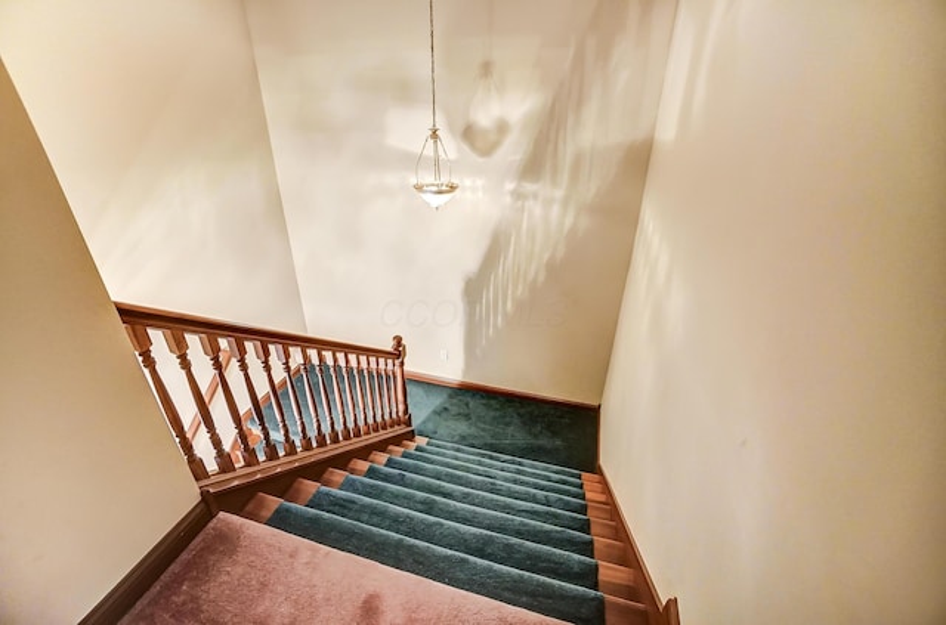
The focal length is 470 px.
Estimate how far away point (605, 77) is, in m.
1.80
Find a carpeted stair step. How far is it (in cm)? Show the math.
Pixel: (463, 516)
Edges: (300, 477), (640, 581)
Span in the image = sqrt((640 - 300)**2 + (581 - 477)**2) = 356 px
Physical span ~ 100.4 cm
Distance from the camera = focal length * physical span / span in the image = 470 * 100.4 / 356 = 132.6 cm
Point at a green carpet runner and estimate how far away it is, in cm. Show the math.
Pixel: (470, 514)
Edges: (343, 482), (591, 547)
Span in the image = sqrt((591 - 343)**2 + (547 - 482)**2) = 256 px
Physical span ~ 74.5 cm
Distance from the camera = focal length * physical span / span in the image = 470 * 74.5 / 256 = 136.8 cm
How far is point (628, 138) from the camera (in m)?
1.87
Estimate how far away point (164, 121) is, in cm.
176.5
